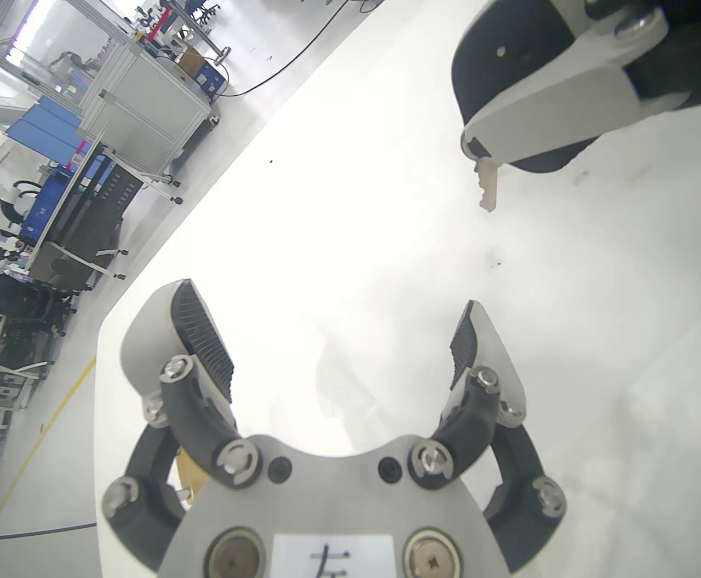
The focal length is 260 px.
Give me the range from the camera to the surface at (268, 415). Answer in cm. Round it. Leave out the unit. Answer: 20
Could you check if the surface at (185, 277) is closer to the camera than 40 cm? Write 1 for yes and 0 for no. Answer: 1
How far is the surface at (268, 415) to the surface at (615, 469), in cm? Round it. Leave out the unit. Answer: 20
